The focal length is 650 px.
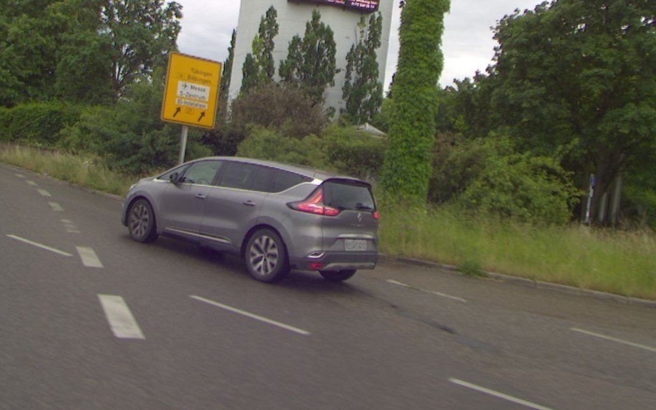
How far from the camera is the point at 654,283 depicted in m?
14.6

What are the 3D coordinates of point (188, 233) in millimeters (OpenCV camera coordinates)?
(-2195, 435, 10012)

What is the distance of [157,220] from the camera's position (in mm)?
10503

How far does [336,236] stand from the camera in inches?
337

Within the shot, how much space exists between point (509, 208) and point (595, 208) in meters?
13.1

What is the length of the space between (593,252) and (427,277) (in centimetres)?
462

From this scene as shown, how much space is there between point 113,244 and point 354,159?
12053 millimetres

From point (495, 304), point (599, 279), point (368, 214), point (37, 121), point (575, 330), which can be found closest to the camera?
point (368, 214)

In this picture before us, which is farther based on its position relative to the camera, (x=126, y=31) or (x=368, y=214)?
(x=126, y=31)

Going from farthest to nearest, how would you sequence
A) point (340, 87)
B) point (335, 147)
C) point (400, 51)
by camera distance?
point (340, 87), point (335, 147), point (400, 51)

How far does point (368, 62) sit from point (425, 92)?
3815 cm

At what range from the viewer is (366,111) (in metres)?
55.2

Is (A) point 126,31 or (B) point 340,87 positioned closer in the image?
(A) point 126,31

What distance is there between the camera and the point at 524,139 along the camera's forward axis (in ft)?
91.1

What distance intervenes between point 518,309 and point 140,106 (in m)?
13.0

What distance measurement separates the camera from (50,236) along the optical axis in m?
9.83

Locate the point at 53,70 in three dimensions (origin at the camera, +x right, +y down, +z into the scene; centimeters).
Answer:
(-1646, -773, 3684)

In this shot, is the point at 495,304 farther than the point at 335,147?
No

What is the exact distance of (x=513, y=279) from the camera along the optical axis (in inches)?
547

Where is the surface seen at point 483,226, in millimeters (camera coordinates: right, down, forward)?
(3403, 446, 15043)

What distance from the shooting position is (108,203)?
55.5ft

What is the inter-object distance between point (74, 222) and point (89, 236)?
1755 millimetres

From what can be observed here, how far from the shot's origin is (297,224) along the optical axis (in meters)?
8.68
